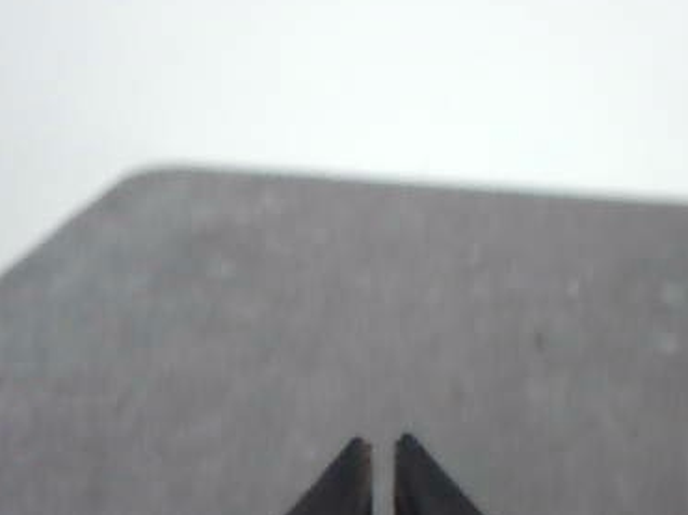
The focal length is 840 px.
Query: How far into the scene is point <341, 52>, counting from the camera?
Result: Approximately 72.6 centimetres.
Query: How far into the scene is point <56, 179>, counting from the camera?
Result: Approximately 79.8 centimetres.
Query: How far into the scene is point <579, 259>, counting from the camera?
Result: Approximately 60.8 centimetres.
Query: How far into the scene is point <608, 153>, counting from the camera?
Result: Approximately 72.9 centimetres.
Query: How far into the scene is point <250, 136>, counting from the camera?
Result: Approximately 76.4 centimetres.
